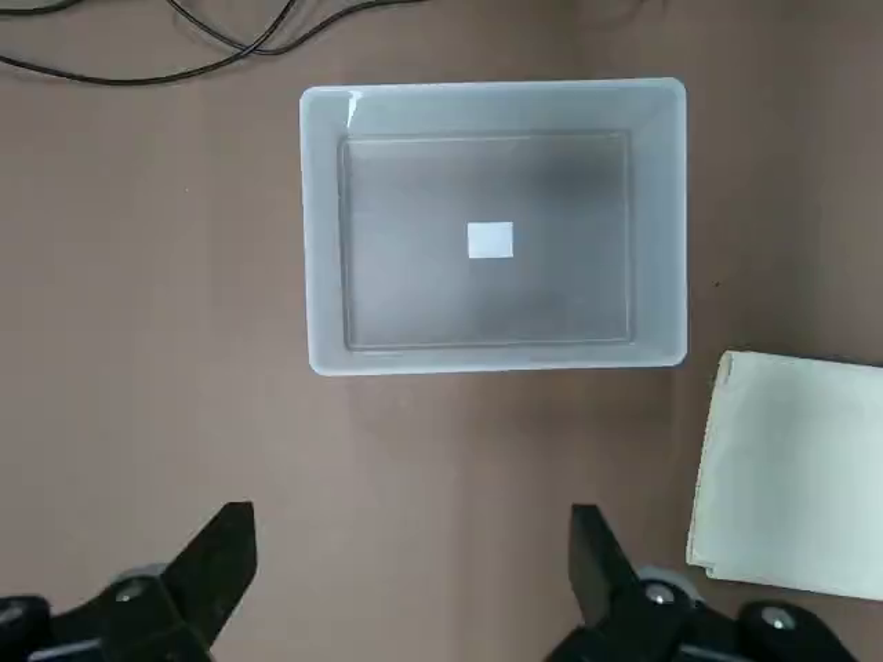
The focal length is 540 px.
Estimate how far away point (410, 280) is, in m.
0.56
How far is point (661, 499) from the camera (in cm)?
56.5
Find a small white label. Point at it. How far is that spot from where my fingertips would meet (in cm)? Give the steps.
Where the fingertips would meet: at (415, 512), depth ~ 15.6 cm
Small white label: at (489, 240), depth ~ 55.2 cm
Ahead = object depth - fingertip depth = 55.2 - 15.6 = 39.6 cm
Right of the fingertips ~ 5.5 cm
Down from the fingertips ~ -15.2 cm
Straight-line distance = sqrt(ahead**2 + right**2 + down**2) = sqrt(39.6**2 + 5.5**2 + (-15.2)**2) = 42.8 cm
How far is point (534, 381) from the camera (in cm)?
55.8
